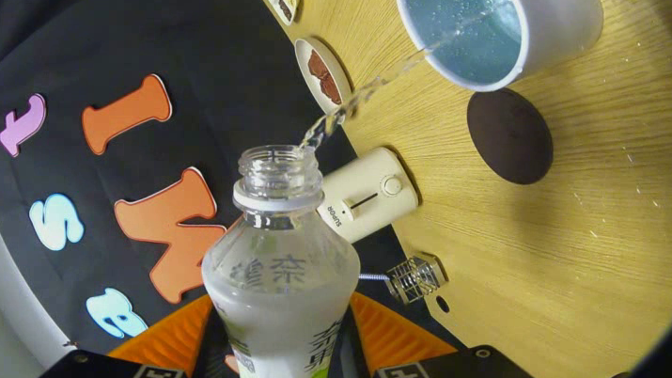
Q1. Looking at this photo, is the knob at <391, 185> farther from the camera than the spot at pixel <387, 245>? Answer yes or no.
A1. no

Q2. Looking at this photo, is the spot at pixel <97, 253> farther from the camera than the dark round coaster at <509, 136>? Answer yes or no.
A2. yes

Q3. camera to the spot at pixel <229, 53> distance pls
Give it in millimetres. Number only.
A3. 695

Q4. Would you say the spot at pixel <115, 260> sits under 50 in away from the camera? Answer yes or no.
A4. yes

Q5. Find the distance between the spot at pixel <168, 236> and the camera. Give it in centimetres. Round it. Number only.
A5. 70

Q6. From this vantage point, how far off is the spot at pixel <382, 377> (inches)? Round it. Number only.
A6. 3

